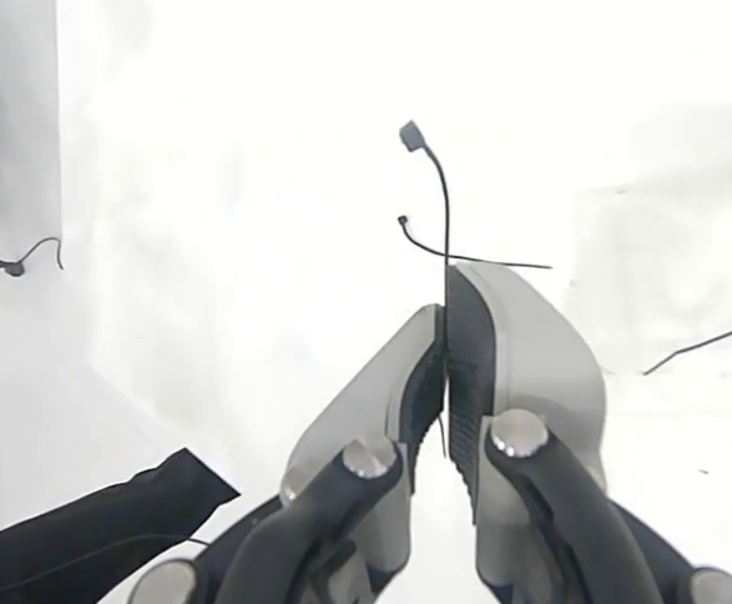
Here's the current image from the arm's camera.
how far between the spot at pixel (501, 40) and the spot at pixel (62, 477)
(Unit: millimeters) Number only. 2663
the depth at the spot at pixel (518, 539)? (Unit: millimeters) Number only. 79
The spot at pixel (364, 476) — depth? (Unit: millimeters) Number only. 80
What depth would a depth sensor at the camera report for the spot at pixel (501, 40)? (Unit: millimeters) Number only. 251
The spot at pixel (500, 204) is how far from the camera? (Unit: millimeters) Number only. 270
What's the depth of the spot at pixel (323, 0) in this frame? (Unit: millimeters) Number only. 313
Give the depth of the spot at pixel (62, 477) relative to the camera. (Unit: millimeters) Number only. 2447
